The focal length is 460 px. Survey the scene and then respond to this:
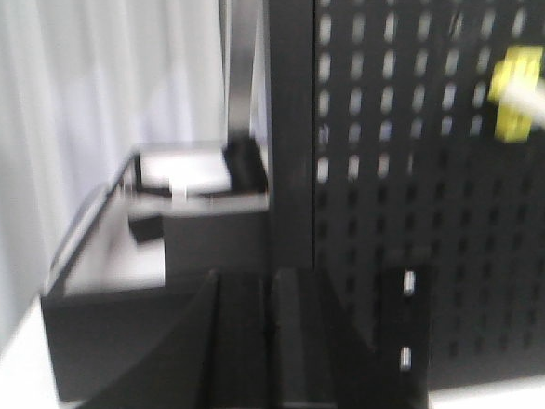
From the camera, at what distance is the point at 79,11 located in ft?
2.806

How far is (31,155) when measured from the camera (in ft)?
3.024

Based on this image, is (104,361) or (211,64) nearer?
(104,361)

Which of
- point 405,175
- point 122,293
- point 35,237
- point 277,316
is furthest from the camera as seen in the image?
point 35,237

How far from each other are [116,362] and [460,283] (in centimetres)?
20.6

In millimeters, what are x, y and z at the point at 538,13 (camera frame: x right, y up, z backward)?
(126, 91, -217)

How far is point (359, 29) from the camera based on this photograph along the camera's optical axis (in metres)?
0.208

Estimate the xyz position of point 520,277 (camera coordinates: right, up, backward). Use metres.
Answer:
(0.141, -0.041, -0.267)

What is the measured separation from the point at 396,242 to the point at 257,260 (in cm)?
8.7

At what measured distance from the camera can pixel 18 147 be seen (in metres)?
0.919

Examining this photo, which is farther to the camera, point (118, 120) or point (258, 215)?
point (118, 120)

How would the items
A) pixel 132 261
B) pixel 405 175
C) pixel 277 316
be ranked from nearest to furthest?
pixel 277 316, pixel 405 175, pixel 132 261

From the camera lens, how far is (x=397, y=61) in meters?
0.216

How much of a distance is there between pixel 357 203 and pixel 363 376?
0.165m

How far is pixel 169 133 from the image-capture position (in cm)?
96.8

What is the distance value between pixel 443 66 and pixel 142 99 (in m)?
0.804

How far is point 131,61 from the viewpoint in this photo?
90.1 cm

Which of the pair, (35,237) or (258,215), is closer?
(258,215)

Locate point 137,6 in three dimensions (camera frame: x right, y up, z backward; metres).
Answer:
(-0.261, 0.382, -0.874)

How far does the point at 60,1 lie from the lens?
2.757 feet

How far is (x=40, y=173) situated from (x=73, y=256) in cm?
69.6

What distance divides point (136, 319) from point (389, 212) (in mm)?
158

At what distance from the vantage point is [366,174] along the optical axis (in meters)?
0.233
